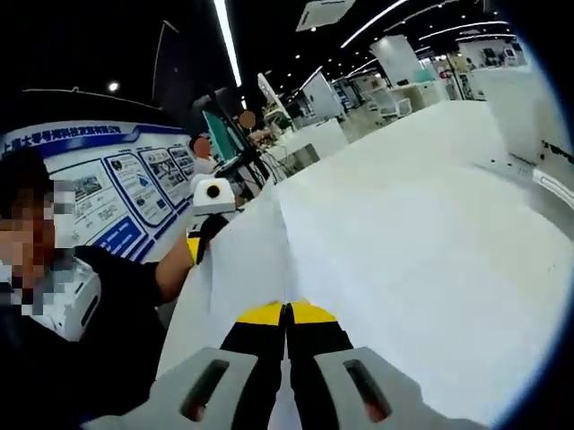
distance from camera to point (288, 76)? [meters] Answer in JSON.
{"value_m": 4.42}

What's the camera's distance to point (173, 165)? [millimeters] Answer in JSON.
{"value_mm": 2945}

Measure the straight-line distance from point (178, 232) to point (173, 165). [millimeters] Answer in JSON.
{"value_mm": 1509}

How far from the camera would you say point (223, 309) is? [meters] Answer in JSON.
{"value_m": 0.22}

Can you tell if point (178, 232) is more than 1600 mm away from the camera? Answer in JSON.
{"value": true}

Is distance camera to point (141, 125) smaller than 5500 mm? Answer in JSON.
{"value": true}

